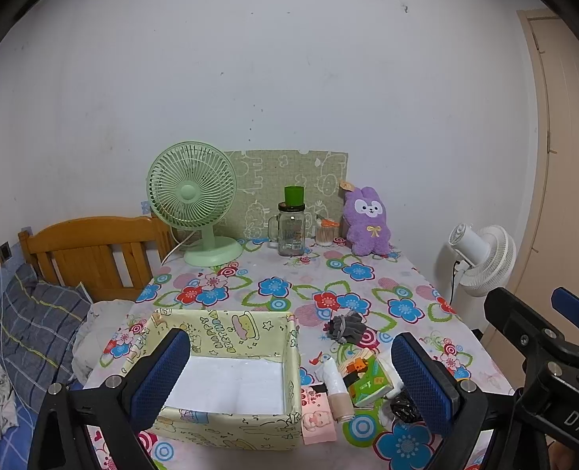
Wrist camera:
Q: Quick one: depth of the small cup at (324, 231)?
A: It's 28.8 in away.
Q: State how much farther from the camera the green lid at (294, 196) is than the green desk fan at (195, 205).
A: 4.4 in behind.
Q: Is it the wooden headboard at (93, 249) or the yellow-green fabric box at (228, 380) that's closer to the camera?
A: Pretty sure it's the yellow-green fabric box.
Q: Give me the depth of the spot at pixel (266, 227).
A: 31.6 in or so.
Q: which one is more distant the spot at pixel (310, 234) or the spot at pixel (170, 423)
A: That would be the spot at pixel (310, 234).
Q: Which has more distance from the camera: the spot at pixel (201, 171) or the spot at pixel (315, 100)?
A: Looks like the spot at pixel (315, 100).
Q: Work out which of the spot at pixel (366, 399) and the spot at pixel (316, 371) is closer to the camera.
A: Closer: the spot at pixel (366, 399)
